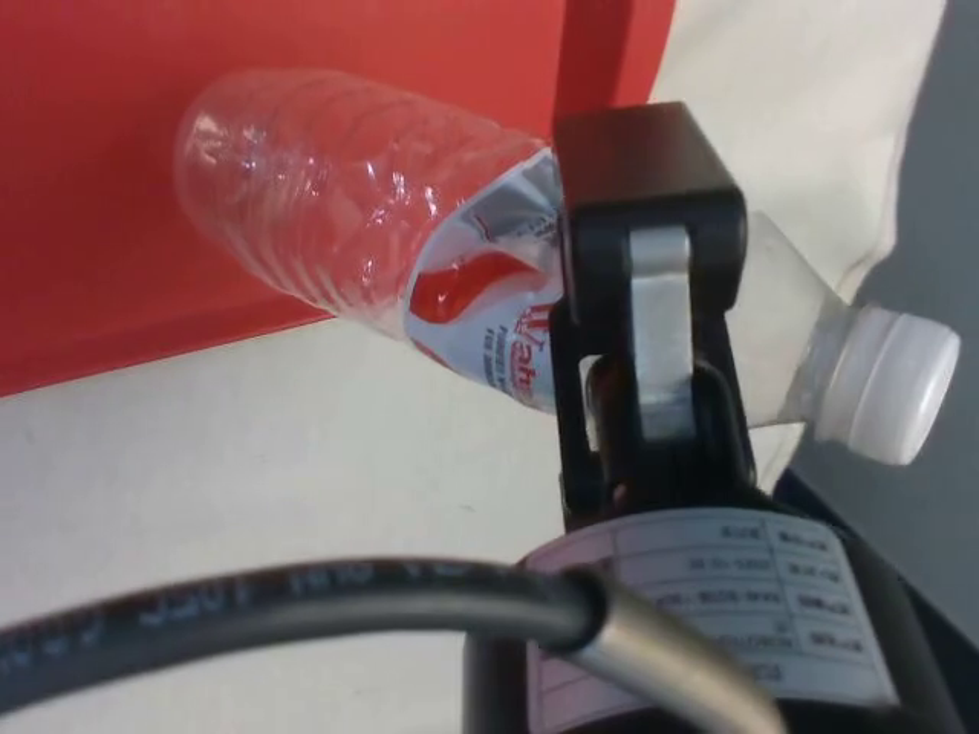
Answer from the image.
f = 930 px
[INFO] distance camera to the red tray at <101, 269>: 358 millimeters.
